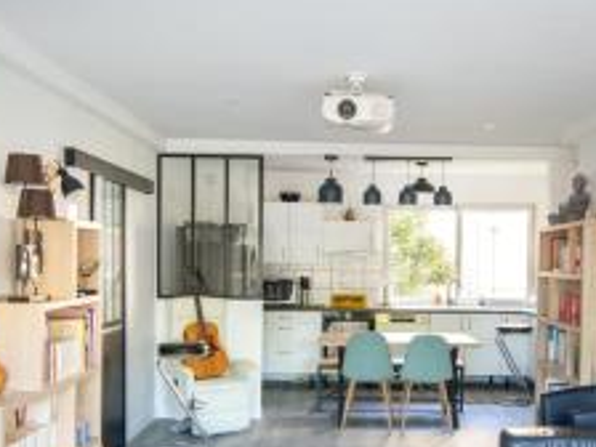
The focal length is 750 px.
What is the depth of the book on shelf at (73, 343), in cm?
385.0
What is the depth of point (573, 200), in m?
5.209
